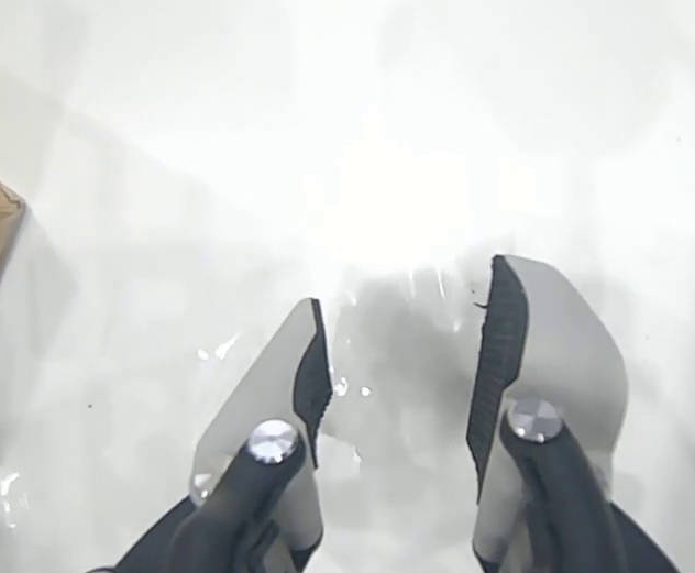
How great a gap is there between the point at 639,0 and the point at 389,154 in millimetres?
74

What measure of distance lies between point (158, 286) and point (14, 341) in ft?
0.180

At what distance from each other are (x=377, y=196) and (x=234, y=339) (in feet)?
0.190

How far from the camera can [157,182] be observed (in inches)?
6.31

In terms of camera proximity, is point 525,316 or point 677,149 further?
point 677,149

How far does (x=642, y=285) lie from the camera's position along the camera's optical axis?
12.6cm

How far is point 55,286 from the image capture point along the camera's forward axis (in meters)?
0.171

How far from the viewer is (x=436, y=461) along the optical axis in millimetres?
142

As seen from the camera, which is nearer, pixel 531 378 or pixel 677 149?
pixel 531 378

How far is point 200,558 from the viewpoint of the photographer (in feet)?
0.229

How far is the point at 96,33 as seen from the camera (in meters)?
0.164

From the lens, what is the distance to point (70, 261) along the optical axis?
169 mm

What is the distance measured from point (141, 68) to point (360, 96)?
0.066 meters

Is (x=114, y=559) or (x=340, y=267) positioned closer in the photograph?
(x=340, y=267)

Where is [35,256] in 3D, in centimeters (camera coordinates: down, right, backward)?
(-0.9, -9.7, -17.2)

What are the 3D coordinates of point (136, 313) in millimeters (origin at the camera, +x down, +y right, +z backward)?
(8, -64, -164)

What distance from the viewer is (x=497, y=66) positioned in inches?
5.28

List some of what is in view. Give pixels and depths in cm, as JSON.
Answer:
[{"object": "white table", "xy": [606, 29], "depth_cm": 12.7}]
